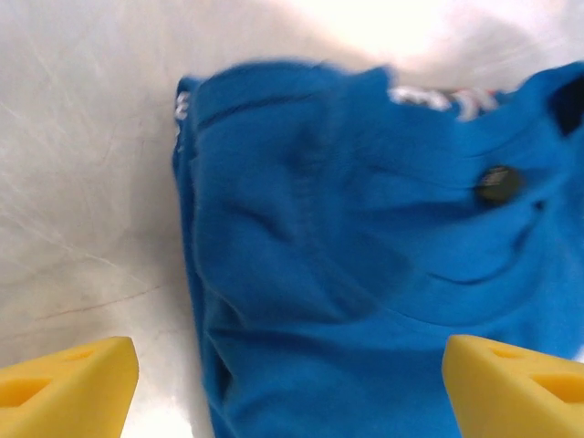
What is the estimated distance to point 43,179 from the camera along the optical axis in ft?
0.31

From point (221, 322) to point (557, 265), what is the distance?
148 millimetres

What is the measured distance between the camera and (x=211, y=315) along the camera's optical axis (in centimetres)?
9.6

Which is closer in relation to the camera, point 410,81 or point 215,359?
point 215,359

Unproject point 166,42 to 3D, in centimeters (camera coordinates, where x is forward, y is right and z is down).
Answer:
(10.9, -3.7, -5.4)

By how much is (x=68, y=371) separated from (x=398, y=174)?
0.325ft

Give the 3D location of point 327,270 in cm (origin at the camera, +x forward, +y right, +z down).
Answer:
(9.9, 1.1, 1.4)

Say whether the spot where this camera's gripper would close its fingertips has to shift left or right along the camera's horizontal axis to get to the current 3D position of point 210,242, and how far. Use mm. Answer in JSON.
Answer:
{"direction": "left", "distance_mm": 19}

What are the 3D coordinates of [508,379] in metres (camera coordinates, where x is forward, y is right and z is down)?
(0.068, 0.043, 0.030)

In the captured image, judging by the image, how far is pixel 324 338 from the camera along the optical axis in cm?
10.2

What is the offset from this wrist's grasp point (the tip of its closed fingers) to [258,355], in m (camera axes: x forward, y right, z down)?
(0.004, -0.008, 0.001)

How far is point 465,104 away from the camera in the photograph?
0.488ft

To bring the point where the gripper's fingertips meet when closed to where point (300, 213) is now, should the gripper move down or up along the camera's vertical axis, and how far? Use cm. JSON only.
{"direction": "up", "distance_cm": 3.7}

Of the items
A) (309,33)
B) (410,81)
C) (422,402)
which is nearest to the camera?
(422,402)

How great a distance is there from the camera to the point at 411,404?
0.378 feet

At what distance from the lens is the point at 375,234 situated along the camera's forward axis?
109 millimetres

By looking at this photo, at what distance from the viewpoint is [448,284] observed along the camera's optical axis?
0.12 m

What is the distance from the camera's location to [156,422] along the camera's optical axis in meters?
0.11

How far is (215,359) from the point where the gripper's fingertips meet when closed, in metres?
0.02

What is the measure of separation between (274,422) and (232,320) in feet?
0.10

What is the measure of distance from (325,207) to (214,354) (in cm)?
5.1

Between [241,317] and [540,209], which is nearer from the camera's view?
[241,317]

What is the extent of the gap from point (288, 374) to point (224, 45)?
105 mm

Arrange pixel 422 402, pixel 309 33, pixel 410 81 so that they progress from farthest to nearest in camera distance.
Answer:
pixel 410 81 → pixel 309 33 → pixel 422 402

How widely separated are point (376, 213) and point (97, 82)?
8.9cm

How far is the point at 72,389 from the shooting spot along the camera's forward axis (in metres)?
0.07
